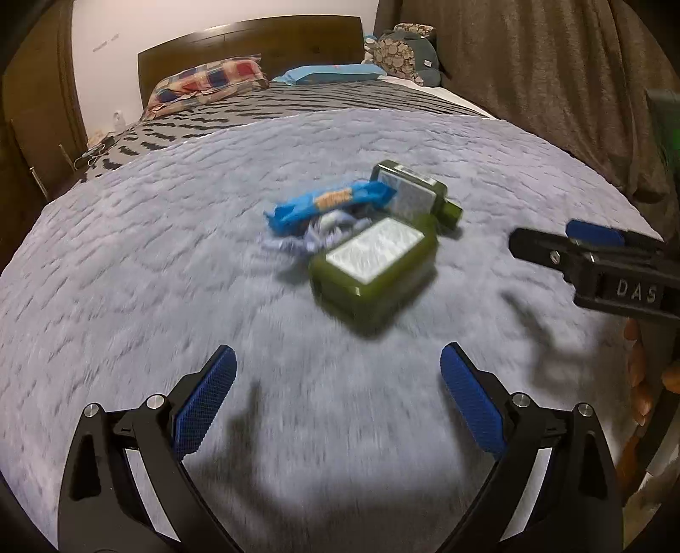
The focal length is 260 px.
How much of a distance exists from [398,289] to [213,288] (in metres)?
0.12

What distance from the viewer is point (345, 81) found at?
3.615 ft

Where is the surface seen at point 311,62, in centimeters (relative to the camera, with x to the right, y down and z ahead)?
(-18.7, -134.8, 126.2)

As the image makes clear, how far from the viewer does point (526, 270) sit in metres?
0.17

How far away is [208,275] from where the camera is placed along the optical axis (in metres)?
0.18

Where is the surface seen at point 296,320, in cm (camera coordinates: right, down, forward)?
(-2.7, 2.8, 15.3)

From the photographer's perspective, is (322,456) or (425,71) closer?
(322,456)

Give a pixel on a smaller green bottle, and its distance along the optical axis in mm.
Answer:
(415, 194), 196 mm

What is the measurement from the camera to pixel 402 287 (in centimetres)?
14.7

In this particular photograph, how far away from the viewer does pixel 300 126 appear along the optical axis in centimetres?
42.6

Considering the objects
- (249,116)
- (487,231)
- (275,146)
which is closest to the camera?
(487,231)

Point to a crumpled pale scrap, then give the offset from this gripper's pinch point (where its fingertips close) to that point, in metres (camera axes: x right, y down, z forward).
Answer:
(315, 236), offset (-0.017, -0.060, 0.046)

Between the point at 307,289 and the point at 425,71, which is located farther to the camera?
the point at 425,71

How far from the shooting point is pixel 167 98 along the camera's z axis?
0.86m

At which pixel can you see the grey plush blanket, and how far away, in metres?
(128, 277), 0.176 metres

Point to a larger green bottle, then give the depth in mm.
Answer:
[374,272], 136 mm

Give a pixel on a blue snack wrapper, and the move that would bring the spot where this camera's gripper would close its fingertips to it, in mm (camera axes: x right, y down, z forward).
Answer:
(327, 204), offset (-8, -82, 44)

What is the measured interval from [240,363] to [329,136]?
0.36 metres

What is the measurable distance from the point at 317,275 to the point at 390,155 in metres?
0.25

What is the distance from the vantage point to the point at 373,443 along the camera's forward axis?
4.04 inches

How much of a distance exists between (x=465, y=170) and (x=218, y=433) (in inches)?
14.44

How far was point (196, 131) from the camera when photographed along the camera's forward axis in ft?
1.92
